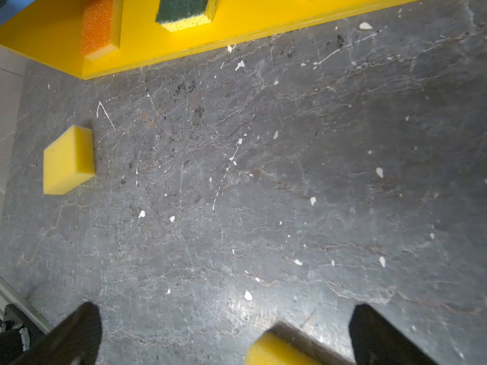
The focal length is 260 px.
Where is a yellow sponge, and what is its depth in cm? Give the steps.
Location: (68, 155)
Edges: (66, 130), (69, 190)
Size in the image = √((69 - 66)² + (190 - 130)²) = 60 px
Physical size ≈ 8.7 cm
Distance from the camera = focal length × physical size / size in the image = 260 × 8.7 / 60 = 37.7 cm
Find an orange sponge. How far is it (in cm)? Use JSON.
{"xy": [103, 9], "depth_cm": 37.2}
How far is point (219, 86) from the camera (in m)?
0.277
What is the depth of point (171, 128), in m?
0.310
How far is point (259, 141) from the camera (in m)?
0.242
